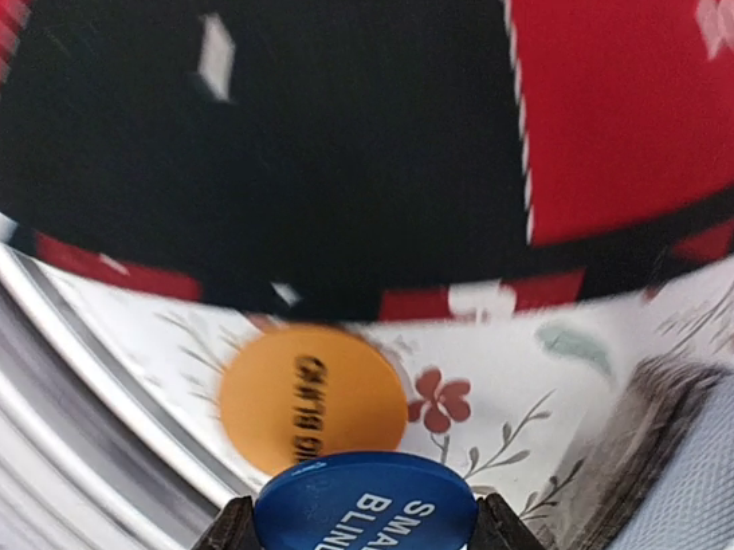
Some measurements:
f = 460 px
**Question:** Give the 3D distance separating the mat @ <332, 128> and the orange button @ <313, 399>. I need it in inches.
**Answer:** 2.4

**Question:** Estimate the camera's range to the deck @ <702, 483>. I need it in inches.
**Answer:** 3.3

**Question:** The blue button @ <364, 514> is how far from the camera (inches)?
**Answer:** 3.3

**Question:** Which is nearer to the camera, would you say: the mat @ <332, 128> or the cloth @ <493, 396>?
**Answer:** mat

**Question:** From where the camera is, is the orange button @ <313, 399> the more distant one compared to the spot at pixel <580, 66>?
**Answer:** Yes

